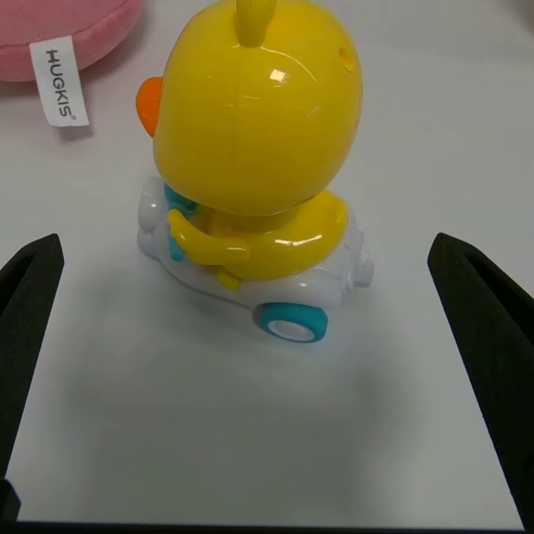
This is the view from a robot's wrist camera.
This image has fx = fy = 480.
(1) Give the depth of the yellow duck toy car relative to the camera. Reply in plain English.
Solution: The distance from the camera to the yellow duck toy car is 10.5 cm.
